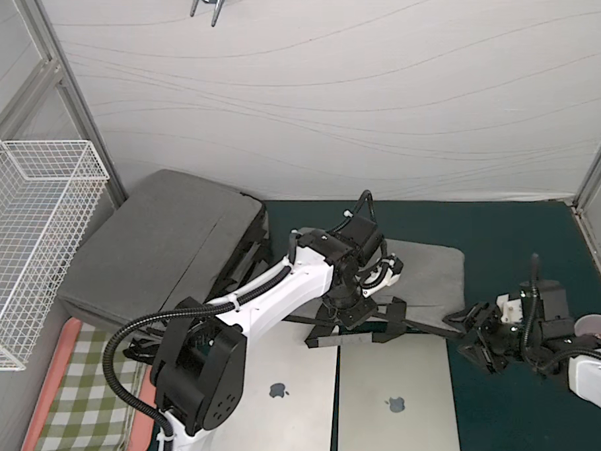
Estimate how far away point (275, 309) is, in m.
0.577
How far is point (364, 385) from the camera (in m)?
0.920
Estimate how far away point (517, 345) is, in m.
0.755
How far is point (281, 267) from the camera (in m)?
0.624
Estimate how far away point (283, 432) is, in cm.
85.8
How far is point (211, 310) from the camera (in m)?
0.540
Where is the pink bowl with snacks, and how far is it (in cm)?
(600, 323), 95.9 cm
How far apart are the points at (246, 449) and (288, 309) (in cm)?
37.3
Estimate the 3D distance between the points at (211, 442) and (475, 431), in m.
0.508
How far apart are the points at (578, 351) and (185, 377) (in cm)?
49.7
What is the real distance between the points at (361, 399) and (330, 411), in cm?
6.2
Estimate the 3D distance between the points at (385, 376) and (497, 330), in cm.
24.4
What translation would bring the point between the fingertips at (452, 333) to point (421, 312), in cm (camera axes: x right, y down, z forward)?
-5.6, -3.7, 0.8
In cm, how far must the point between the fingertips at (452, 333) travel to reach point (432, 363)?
9.1
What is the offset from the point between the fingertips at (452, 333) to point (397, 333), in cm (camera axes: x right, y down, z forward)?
-9.7, 0.6, 2.6
